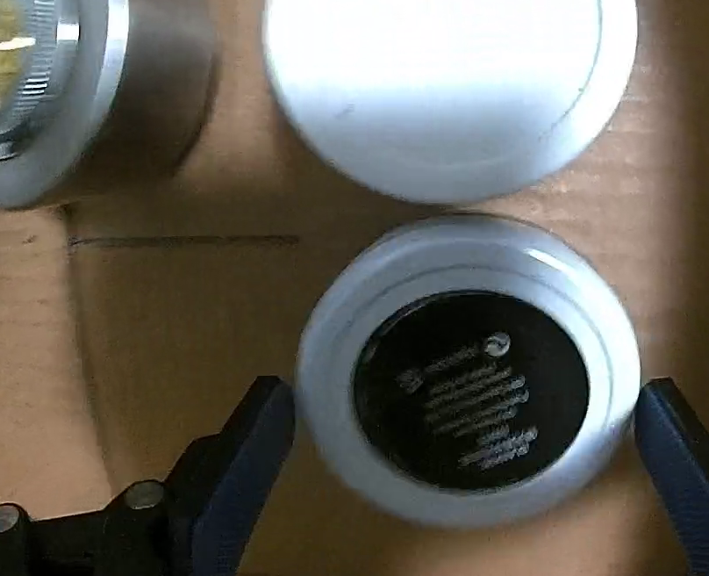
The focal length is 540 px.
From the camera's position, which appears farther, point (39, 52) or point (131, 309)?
point (131, 309)

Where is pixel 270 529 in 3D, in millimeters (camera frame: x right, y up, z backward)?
(-30, -78, -163)

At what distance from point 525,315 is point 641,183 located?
49 millimetres

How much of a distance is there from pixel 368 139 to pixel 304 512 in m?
0.12

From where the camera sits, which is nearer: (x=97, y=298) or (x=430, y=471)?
(x=430, y=471)

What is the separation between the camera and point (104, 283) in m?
0.15

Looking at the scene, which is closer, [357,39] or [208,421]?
[357,39]

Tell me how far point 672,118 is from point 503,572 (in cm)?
14.1

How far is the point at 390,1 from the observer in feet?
0.26

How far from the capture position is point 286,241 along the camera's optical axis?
13.7cm

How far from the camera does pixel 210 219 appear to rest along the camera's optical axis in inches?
5.49

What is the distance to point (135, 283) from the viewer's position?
0.15 m

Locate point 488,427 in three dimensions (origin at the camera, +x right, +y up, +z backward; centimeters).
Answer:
(2.6, -2.8, -10.3)

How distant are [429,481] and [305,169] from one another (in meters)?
0.08

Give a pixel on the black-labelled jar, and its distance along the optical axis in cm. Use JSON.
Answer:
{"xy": [469, 378], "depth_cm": 10.1}

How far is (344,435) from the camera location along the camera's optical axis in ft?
0.36

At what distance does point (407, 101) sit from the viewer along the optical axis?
0.08 metres

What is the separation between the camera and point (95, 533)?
0.08m
